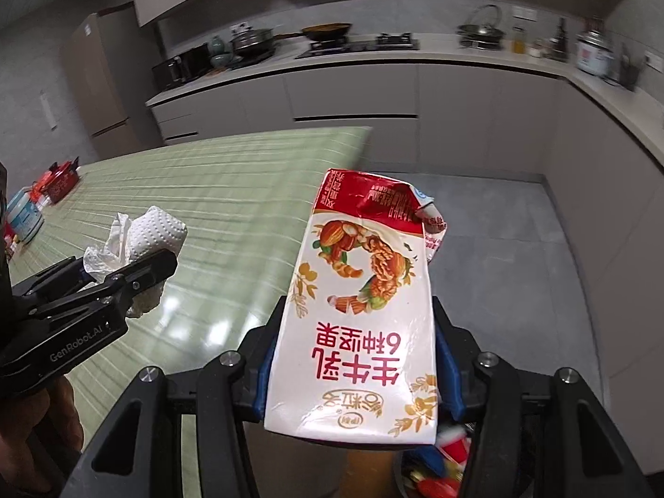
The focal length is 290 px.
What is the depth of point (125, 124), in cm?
167.4
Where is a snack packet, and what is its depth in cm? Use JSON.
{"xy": [352, 367], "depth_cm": 8.1}
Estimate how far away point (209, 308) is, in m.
0.28
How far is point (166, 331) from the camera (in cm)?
25.7
